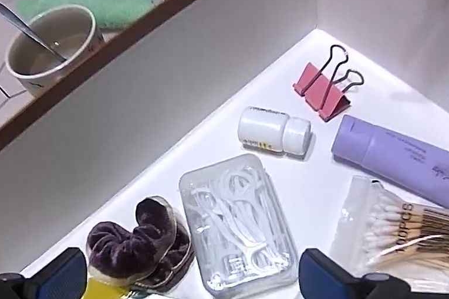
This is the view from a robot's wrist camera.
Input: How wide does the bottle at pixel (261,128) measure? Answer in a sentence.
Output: Side to side, the width of the bottle at pixel (261,128) is about 2.7 centimeters.
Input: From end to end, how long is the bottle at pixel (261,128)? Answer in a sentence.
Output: The estimate for the length of the bottle at pixel (261,128) is 5.0 centimeters.
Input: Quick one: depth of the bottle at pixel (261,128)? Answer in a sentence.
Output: In this image, the depth of the bottle at pixel (261,128) is roughly 29.7 centimeters.
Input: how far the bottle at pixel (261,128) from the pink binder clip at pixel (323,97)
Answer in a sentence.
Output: Going straight from the bottle at pixel (261,128) to the pink binder clip at pixel (323,97) covers 5.9 centimeters.
